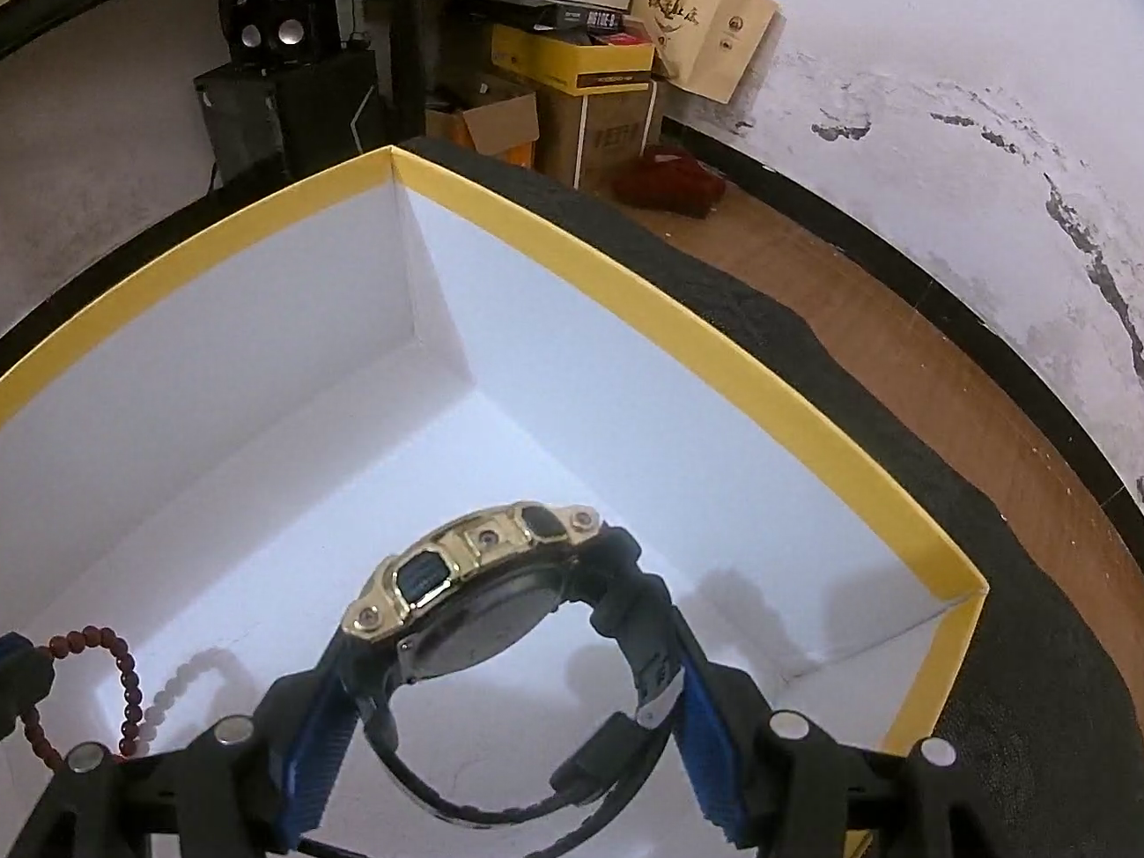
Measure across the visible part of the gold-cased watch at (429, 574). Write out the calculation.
Actual size ≈ 4.7 cm
Edge pixels: (343, 617), (569, 506)
Size in the image = √((569 − 343)² + (617 − 506)²) = 252 px
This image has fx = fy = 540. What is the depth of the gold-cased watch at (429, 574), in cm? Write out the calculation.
Depth = focal length × actual size ÷ size in the image = 540 × 4.7 ÷ 252 = 10.1 cm
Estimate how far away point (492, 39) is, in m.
0.904
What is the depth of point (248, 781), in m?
0.065
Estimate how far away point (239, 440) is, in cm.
22.2
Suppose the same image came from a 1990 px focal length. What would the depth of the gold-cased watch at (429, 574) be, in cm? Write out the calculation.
Depth = focal length × actual size ÷ size in the image = 1990 × 4.7 ÷ 252 = 37.1 cm
